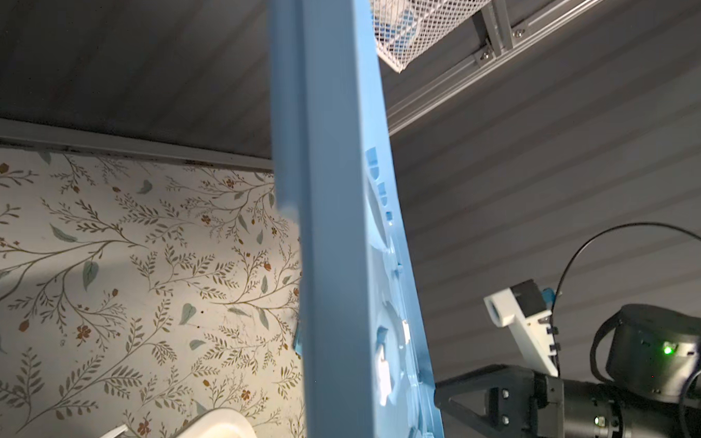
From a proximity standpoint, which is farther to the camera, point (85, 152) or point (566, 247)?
point (566, 247)

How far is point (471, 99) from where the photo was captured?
71.7 cm

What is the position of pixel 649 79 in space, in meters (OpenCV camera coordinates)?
(0.470, -0.203, 0.588)

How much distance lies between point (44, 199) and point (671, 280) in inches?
34.32

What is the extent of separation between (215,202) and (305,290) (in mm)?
537

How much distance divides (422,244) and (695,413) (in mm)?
513

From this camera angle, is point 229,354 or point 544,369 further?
point 229,354

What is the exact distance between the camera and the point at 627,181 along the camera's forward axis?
0.600m

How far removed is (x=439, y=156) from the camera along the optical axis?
2.452ft

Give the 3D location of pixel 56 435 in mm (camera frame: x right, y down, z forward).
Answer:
(-267, 183, 293)

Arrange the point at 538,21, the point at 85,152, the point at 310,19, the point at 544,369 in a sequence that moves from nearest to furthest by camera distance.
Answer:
1. the point at 310,19
2. the point at 544,369
3. the point at 85,152
4. the point at 538,21

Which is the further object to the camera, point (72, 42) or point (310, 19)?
point (72, 42)

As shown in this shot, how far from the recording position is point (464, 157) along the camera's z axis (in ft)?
2.372

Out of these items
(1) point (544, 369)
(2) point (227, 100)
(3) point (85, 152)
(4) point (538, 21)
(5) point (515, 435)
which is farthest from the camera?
(4) point (538, 21)

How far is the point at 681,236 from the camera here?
1.860 ft

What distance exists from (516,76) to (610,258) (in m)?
0.344

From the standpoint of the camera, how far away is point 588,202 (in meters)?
0.624

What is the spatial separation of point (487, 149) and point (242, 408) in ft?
1.983

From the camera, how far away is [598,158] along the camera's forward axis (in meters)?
0.618

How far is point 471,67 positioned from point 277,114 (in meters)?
0.716

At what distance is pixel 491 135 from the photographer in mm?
699

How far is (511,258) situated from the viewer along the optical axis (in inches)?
26.89

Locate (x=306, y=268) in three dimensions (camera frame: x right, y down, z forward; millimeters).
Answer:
(-7, 8, 58)
